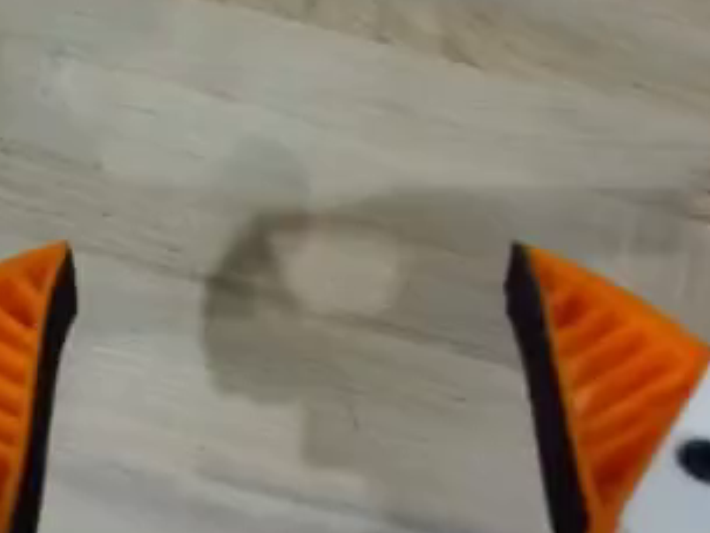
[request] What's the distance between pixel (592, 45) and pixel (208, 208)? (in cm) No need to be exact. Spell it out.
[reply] Twenty centimetres.
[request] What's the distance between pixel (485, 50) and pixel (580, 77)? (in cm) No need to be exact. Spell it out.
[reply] Five centimetres.
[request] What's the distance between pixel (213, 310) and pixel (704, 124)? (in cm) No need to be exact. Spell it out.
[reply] Twenty-six centimetres.
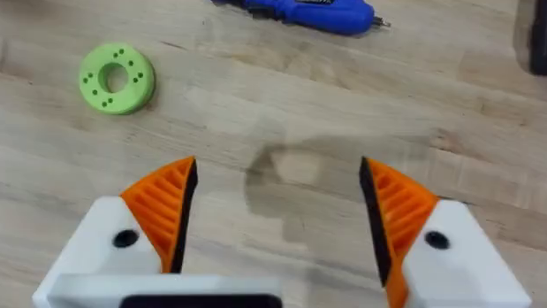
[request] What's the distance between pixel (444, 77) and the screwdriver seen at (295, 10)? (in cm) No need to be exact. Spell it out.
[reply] Twenty-one centimetres.
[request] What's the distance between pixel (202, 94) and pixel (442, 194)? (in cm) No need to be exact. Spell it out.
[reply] Thirty-four centimetres.
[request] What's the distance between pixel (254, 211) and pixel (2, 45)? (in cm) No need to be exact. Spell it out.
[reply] Forty centimetres.
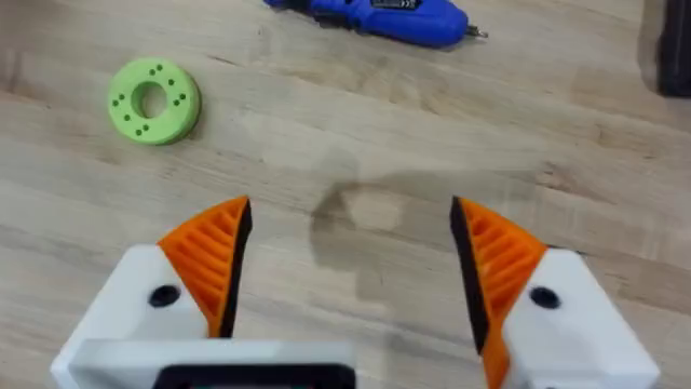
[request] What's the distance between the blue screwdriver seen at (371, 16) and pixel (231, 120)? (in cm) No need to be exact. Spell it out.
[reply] Eighteen centimetres.
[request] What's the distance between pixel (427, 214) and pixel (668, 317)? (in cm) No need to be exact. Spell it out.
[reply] Twenty-seven centimetres.
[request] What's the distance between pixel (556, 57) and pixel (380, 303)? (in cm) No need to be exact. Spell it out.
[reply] Thirty-two centimetres.
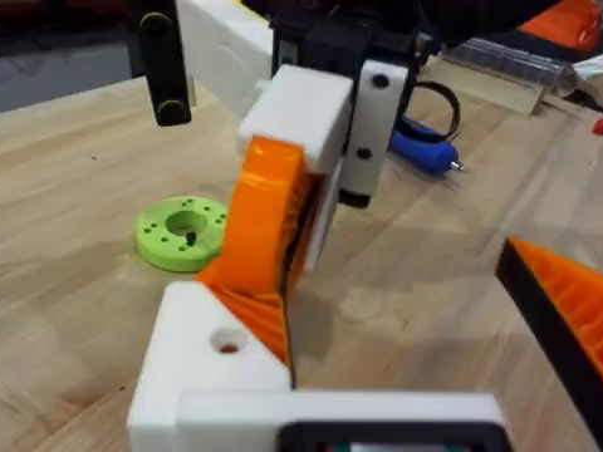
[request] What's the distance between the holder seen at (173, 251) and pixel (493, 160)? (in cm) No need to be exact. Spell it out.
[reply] Forty-seven centimetres.
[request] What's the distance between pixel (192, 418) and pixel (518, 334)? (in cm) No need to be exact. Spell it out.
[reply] Thirty-seven centimetres.
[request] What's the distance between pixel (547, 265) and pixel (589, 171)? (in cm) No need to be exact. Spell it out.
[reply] Sixty-one centimetres.
